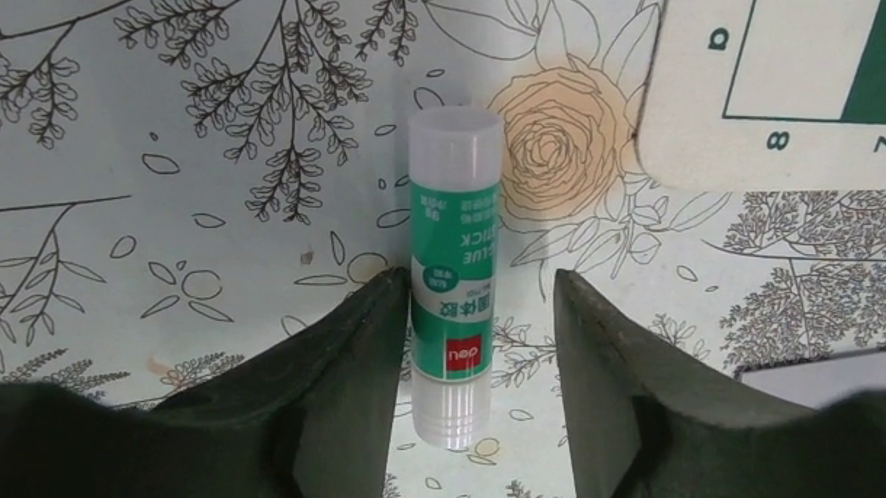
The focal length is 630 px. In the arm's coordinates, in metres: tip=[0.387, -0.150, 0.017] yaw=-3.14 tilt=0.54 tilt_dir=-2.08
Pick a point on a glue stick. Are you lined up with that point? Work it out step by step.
Glue stick: pixel (455, 131)
Spot straight below the gripper: (473, 281)
Offset right in the picture ≈ -0.006 m
Offset up in the picture ≈ 0.041 m
Picture right, in the arm's axes = (cos(yaw), sin(yaw)) = (cos(-3.14), sin(-3.14)) = (-1.000, -0.002)
Picture up, in the arm's axes = (-sin(yaw), cos(yaw)) = (0.002, -1.000)
Move = offset right × picture right + offset up × picture up = -0.006 × (-1.000, -0.002) + 0.041 × (0.002, -1.000) = (0.006, -0.041) m
Target = tip + move = (0.387, -0.150) + (0.006, -0.041) = (0.393, -0.191) m
Length of the move = √(0.006² + (-0.041)²) = 0.041 m
Lined up (within 0.02 m)? 0.041 ≥ 0.02, so no
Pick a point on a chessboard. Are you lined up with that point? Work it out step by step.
Chessboard: pixel (875, 54)
Spot straight below the gripper: (473, 281)
Offset right in the picture ≈ 0.109 m
Offset up in the picture ≈ 0.049 m
Picture right, in the arm's axes = (cos(yaw), sin(yaw)) = (cos(-3.14), sin(-3.14)) = (-1.000, -0.002)
Picture up, in the arm's axes = (-sin(yaw), cos(yaw)) = (0.002, -1.000)
Move = offset right × picture right + offset up × picture up = 0.109 × (-1.000, -0.002) + 0.049 × (0.002, -1.000) = (-0.109, -0.049) m
Target = tip + move = (0.387, -0.150) + (-0.109, -0.049) = (0.278, -0.199) m
Length of the move = √((-0.109)² + (-0.049)²) = 0.120 m
Lined up (within 0.02 m)? 0.120 ≥ 0.02, so no
